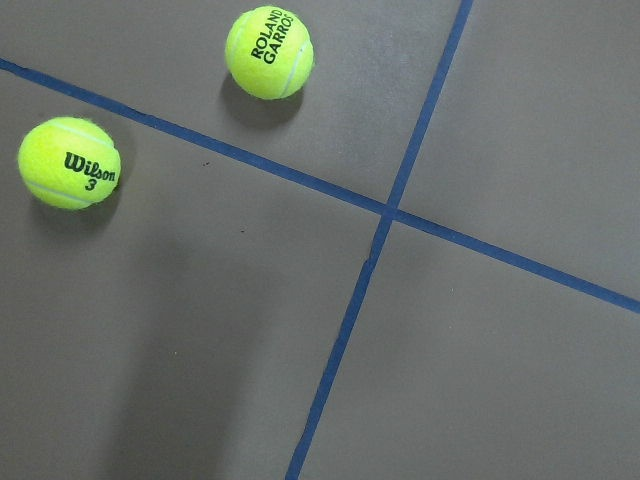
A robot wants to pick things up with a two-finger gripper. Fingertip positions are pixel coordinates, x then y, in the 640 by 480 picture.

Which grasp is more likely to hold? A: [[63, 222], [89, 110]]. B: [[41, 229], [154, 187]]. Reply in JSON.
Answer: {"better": "A", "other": "slips"}

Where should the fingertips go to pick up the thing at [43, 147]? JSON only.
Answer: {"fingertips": [[47, 218], [105, 115]]}

